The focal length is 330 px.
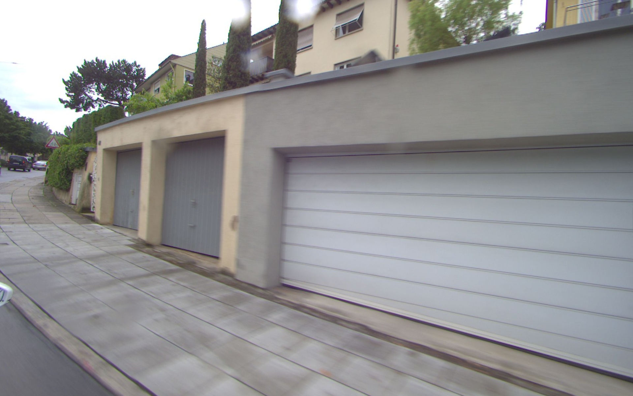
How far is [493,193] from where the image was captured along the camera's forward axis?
3.64 m

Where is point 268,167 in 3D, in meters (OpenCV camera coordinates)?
(-0.74, -0.57, 4.87)

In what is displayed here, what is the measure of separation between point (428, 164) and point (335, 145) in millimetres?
1186

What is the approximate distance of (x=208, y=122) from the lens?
5.73m

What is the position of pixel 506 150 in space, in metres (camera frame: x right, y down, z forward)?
(2.06, -0.60, 3.57)

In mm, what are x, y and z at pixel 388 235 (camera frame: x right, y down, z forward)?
(930, 363, 4266)

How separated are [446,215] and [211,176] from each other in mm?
4321

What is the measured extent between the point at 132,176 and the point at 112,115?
4000mm

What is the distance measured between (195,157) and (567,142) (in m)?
5.93

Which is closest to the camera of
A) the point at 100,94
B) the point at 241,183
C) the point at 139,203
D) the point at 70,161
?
the point at 241,183

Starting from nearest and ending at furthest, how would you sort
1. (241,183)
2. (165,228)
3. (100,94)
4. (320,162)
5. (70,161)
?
(320,162)
(241,183)
(165,228)
(70,161)
(100,94)

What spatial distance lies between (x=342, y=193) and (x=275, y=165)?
1.10m

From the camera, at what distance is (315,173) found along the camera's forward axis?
4.90m

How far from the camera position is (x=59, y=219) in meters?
9.08

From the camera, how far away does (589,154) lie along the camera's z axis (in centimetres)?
324

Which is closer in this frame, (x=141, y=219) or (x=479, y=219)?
(x=479, y=219)

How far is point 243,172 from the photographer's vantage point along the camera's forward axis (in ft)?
16.9

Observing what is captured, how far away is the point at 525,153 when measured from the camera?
11.6 feet

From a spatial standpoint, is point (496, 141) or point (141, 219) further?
point (141, 219)

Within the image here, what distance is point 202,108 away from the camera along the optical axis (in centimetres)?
582

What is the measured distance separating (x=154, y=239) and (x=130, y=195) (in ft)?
6.75

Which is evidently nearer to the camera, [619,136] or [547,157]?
[619,136]

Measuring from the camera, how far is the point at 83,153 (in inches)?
409
